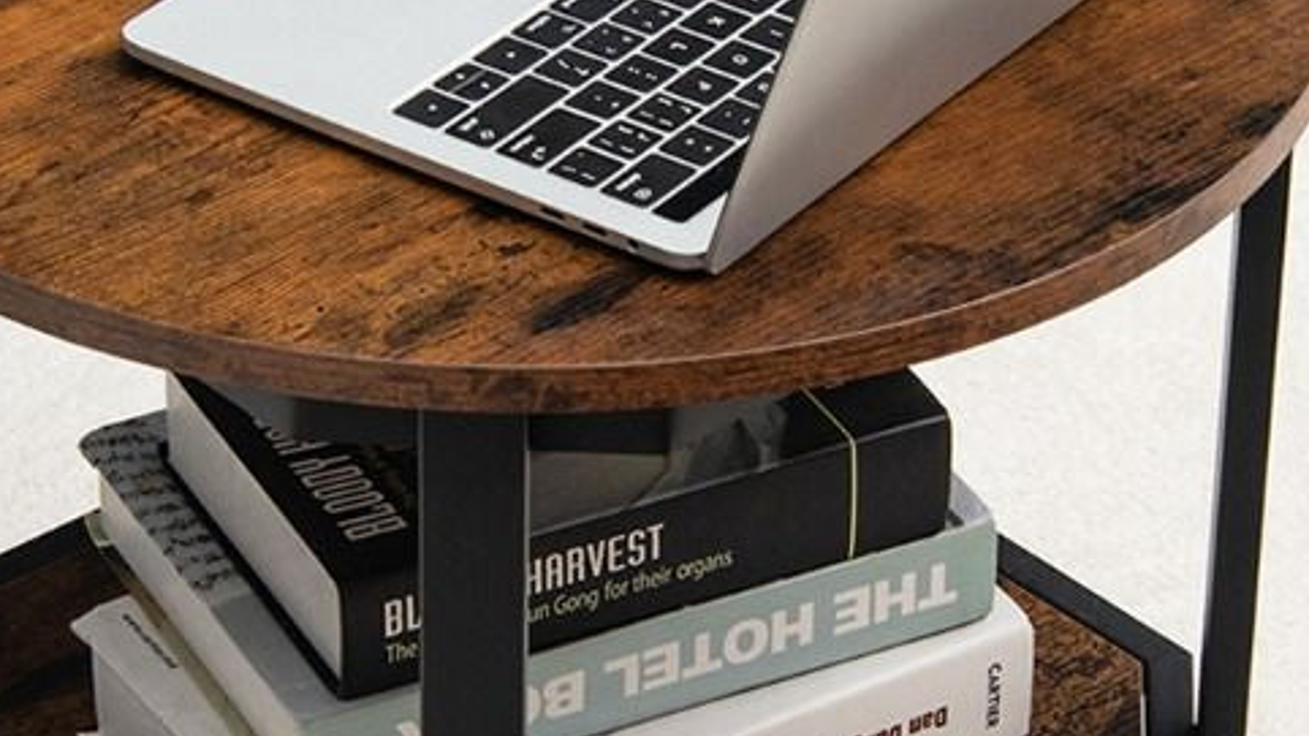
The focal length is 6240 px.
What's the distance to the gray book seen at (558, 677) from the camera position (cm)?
Looks like 189.4 cm.
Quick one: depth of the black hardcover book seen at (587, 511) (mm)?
Estimated at 1876 mm.
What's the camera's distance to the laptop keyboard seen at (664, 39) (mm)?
The laptop keyboard seen at (664, 39) sits about 1809 mm away.
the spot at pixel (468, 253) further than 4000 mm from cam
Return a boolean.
False
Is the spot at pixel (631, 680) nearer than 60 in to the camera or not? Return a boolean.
False
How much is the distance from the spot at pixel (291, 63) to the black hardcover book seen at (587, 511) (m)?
Best guess: 0.174 m.
